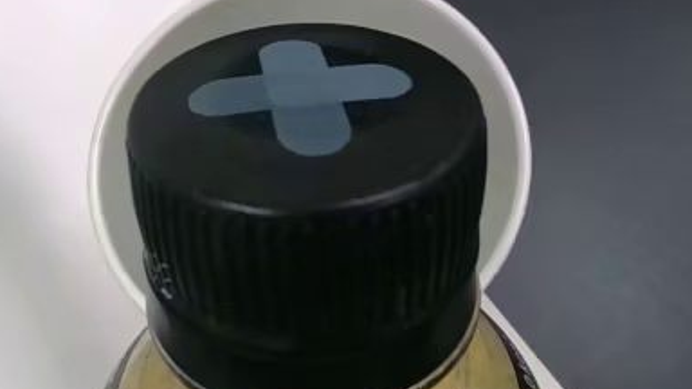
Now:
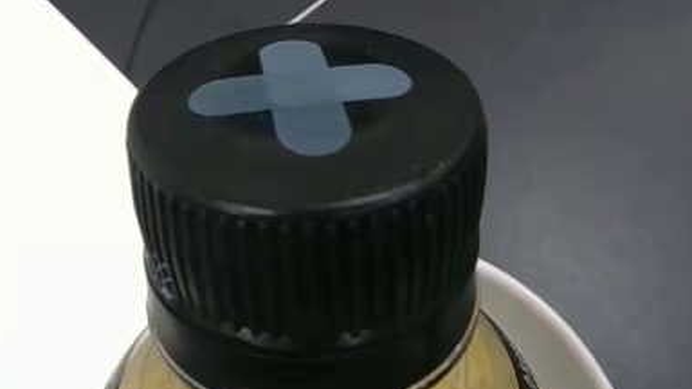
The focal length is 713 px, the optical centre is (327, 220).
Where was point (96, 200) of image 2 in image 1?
[141, 22]
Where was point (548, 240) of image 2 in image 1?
[556, 188]
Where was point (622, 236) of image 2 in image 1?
[627, 194]
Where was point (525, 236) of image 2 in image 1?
[534, 182]
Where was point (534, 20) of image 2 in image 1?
out of view
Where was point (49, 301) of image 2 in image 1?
[89, 98]
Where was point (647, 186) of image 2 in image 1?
[659, 151]
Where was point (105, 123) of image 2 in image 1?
out of view
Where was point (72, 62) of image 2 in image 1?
out of view
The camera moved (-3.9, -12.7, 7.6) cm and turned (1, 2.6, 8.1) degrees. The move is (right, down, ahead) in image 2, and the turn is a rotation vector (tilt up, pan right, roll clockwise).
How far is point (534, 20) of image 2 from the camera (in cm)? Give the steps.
Same point in image 1: out of view, so can't triangulate
Depth by eye ≈ 140.7 cm
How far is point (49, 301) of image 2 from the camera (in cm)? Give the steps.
Same point in image 1: (89, 98)
Lens distortion: small
With the camera's turn undone = (89, 98) rotated by (-1, -2.6, -8.1) degrees = (39, 146)
Shift in y = 146 - 301 = -155 px
Pixels from centre = 146 - 220 = -74 px
Depth = (focal length · move down - pixels from centre · move ahead) / shift = (713 · (-12.7) - (-74) · 7.6) / (-155) = (-9055.1 - (-562.4)) / (-155) = -8492.7 / (-155) = 54.8 cm
